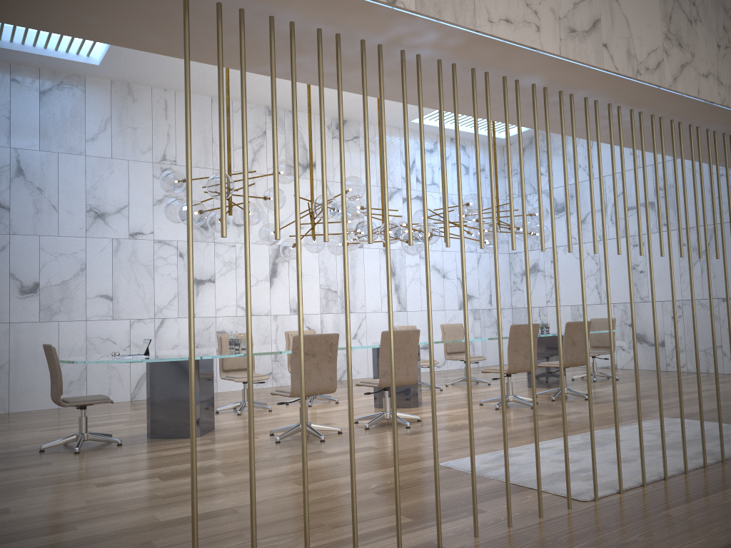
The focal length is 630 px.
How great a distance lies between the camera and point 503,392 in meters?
3.36

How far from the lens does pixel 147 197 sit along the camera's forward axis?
1006 cm

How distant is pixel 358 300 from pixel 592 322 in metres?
4.24

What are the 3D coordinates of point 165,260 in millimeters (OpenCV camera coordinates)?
(-3198, -212, 10147)

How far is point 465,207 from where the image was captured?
8.26 m

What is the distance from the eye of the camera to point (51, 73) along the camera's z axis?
943cm

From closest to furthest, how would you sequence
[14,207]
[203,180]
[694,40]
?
[694,40], [14,207], [203,180]

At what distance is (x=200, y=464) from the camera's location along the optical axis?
5.07 m

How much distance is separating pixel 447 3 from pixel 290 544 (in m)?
2.75

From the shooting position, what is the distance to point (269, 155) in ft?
37.1

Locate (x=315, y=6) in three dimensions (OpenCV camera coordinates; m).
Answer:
(-0.22, -1.18, 2.79)

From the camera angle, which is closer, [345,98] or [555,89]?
[555,89]

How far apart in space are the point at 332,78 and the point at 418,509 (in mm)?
2543

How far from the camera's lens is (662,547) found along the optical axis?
295cm

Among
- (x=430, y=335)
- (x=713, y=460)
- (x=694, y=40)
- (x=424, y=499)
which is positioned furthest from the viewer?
(x=713, y=460)

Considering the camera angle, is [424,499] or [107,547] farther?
[424,499]

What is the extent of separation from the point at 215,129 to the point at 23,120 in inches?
114

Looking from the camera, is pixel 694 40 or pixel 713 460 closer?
pixel 694 40

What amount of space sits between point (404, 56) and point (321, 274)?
28.5 ft

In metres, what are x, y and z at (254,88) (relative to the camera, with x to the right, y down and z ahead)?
(-1.84, -3.07, 10.49)

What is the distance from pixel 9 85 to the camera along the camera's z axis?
9109 mm

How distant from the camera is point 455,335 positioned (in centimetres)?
953

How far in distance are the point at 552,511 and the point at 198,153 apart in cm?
870
